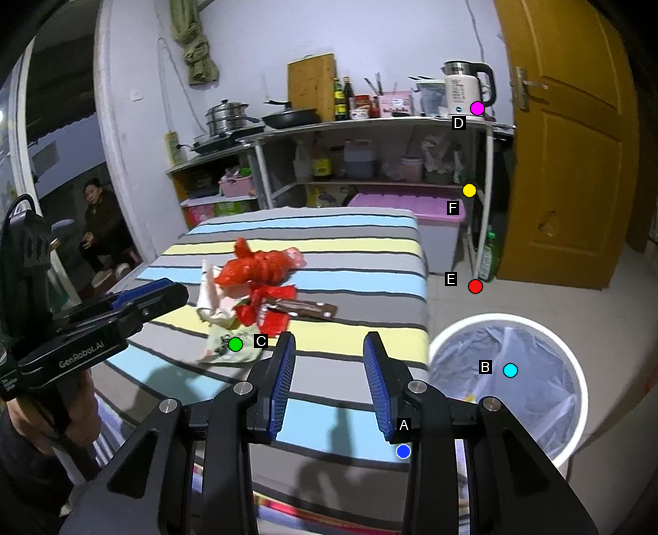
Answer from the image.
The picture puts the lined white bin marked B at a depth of 29.6 centimetres.
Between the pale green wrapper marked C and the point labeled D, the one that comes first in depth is the pale green wrapper marked C.
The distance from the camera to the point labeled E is 102.1 centimetres.
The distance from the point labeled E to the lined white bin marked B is 83.2 centimetres.
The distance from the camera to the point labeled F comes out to 109.4 centimetres.
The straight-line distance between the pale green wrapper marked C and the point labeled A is 20.7 centimetres.
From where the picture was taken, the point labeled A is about 15.7 centimetres away.
